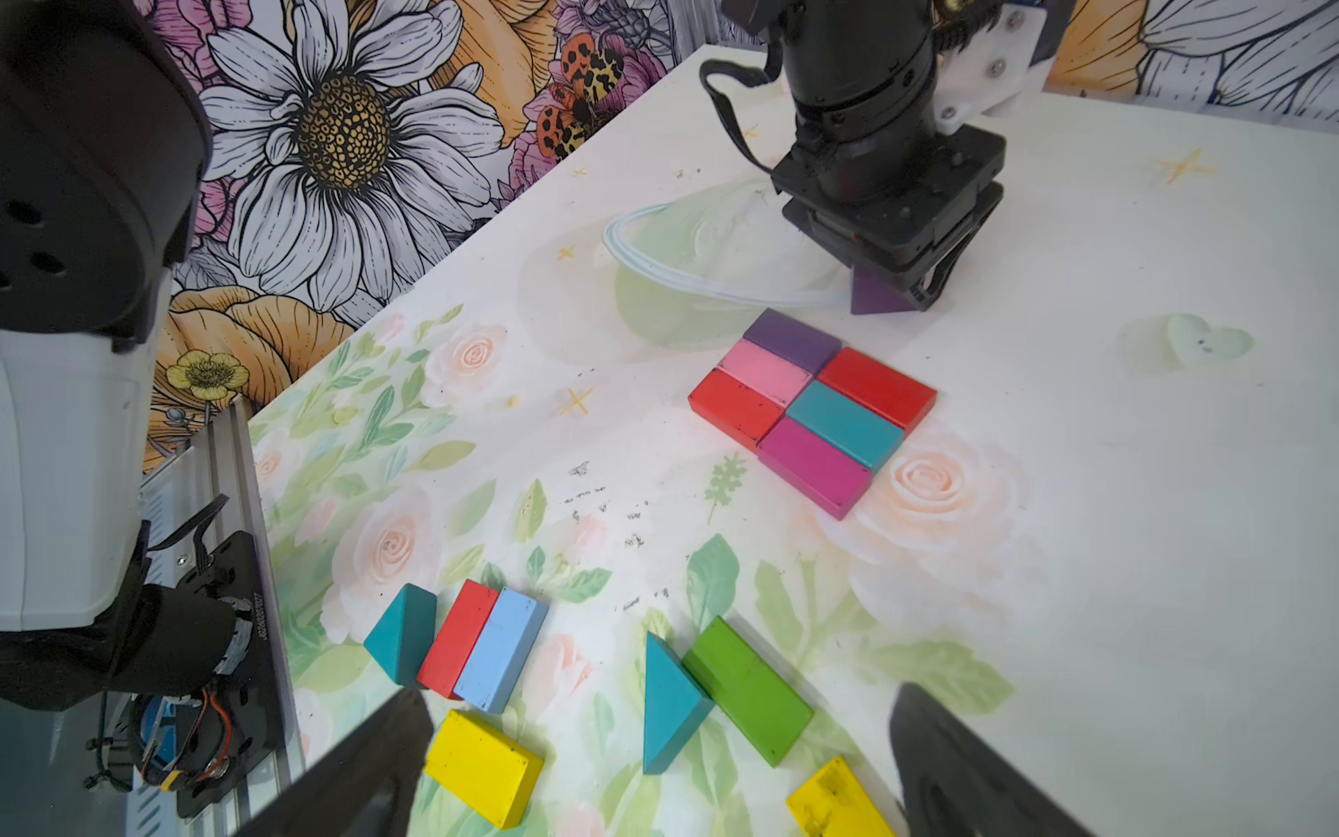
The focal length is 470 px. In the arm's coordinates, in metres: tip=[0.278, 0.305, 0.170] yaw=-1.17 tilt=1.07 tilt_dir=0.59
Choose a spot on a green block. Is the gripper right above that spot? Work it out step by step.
Green block: pixel (750, 692)
Spot straight below the gripper: (764, 738)
Gap right in the image ≈ -0.005 m
Gap up in the image ≈ 0.017 m
Image right, in the arm's axes = (cos(yaw), sin(yaw)) = (cos(-1.17), sin(-1.17)) = (0.390, -0.921)
Image up, in the arm's axes = (-sin(yaw), cos(yaw)) = (0.921, 0.390)
Move = gap right × image right + gap up × image up = -0.005 × (0.390, -0.921) + 0.017 × (0.921, 0.390) = (0.014, 0.011) m
Goal = tip + move = (0.278, 0.305) + (0.014, 0.011) = (0.292, 0.316) m
Length of the move = √(0.014² + 0.011²) = 0.018 m
Lined up (within 0.02 m)? 0.018 < 0.02, so yes
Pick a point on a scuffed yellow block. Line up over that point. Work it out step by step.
Scuffed yellow block: pixel (481, 765)
Spot straight below the gripper: (764, 738)
Gap right in the image ≈ -0.147 m
Gap up in the image ≈ -0.012 m
Image right, in the arm's axes = (cos(yaw), sin(yaw)) = (cos(-1.17), sin(-1.17)) = (0.390, -0.921)
Image up, in the arm's axes = (-sin(yaw), cos(yaw)) = (0.921, 0.390)
Move = gap right × image right + gap up × image up = -0.147 × (0.390, -0.921) + (-0.012) × (0.921, 0.390) = (-0.068, 0.131) m
Goal = tip + move = (0.278, 0.305) + (-0.068, 0.131) = (0.210, 0.436) m
Length of the move = √((-0.068)² + 0.131²) = 0.148 m
Lined up already (within 0.02 m)? 0.148 ≥ 0.02, so no
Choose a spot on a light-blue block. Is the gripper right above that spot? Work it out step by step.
Light-blue block: pixel (485, 684)
Spot straight below the gripper: (764, 738)
Gap right in the image ≈ -0.153 m
Gap up in the image ≈ 0.024 m
Image right, in the arm's axes = (cos(yaw), sin(yaw)) = (cos(-1.17), sin(-1.17)) = (0.390, -0.921)
Image up, in the arm's axes = (-sin(yaw), cos(yaw)) = (0.921, 0.390)
Move = gap right × image right + gap up × image up = -0.153 × (0.390, -0.921) + 0.024 × (0.921, 0.390) = (-0.038, 0.150) m
Goal = tip + move = (0.278, 0.305) + (-0.038, 0.150) = (0.240, 0.455) m
Length of the move = √((-0.038)² + 0.150²) = 0.155 m
Lined up (within 0.02 m)? 0.155 ≥ 0.02, so no
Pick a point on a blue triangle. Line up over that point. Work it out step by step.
Blue triangle: pixel (397, 643)
Spot straight below the gripper: (764, 738)
Gap right in the image ≈ -0.210 m
Gap up in the image ≈ 0.045 m
Image right, in the arm's axes = (cos(yaw), sin(yaw)) = (cos(-1.17), sin(-1.17)) = (0.390, -0.921)
Image up, in the arm's axes = (-sin(yaw), cos(yaw)) = (0.921, 0.390)
Move = gap right × image right + gap up × image up = -0.210 × (0.390, -0.921) + 0.045 × (0.921, 0.390) = (-0.040, 0.211) m
Goal = tip + move = (0.278, 0.305) + (-0.040, 0.211) = (0.238, 0.516) m
Length of the move = √((-0.040)² + 0.211²) = 0.215 m
Lined up already (within 0.02 m)? 0.215 ≥ 0.02, so no
